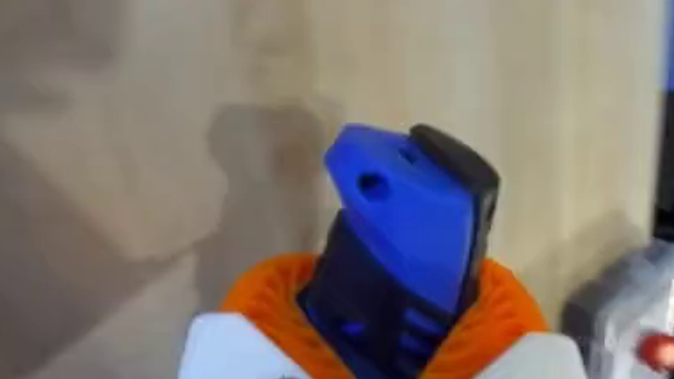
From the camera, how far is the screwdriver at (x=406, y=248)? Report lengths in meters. Roughly 0.16 meters from the viewpoint.
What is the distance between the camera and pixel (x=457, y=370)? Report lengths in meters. It's about 0.14 meters away.
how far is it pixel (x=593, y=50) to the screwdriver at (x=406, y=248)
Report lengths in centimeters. Somewhere around 24 centimeters.
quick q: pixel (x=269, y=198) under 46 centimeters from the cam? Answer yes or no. yes
